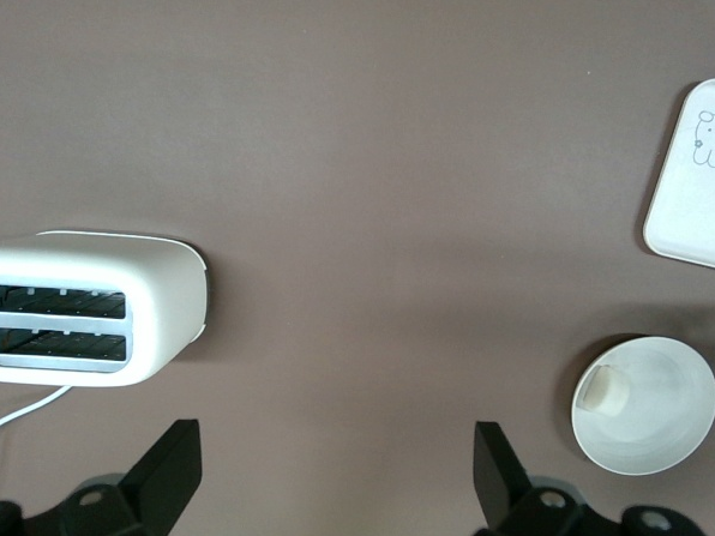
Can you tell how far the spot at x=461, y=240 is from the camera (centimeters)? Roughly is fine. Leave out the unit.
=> 59
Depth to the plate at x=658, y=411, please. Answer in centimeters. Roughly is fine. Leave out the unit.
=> 63
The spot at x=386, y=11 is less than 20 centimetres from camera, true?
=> no
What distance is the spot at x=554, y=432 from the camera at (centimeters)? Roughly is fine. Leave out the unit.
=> 64
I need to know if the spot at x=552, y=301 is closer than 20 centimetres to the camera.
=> no
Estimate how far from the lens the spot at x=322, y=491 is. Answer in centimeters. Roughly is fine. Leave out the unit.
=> 64
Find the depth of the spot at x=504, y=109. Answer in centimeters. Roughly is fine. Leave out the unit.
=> 57
